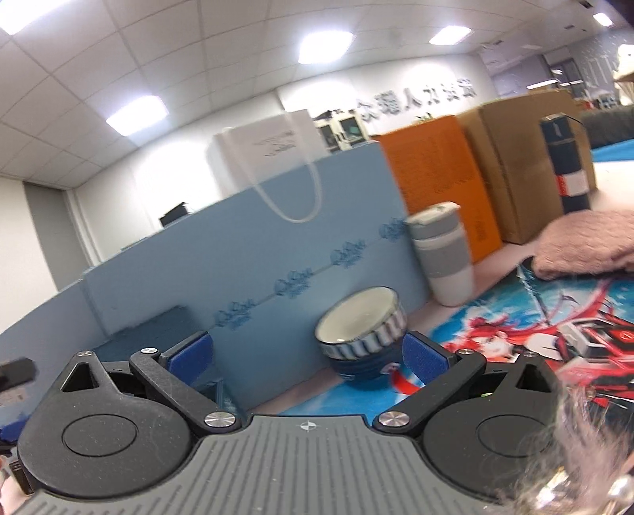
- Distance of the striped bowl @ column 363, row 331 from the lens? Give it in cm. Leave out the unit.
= 31.1
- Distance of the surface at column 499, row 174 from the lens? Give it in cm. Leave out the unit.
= 44.7
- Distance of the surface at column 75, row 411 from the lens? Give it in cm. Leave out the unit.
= 4.6
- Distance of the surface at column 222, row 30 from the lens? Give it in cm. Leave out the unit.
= 188.7
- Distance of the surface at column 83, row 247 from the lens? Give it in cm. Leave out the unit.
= 325.7
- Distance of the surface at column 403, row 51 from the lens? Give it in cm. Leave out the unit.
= 368.0
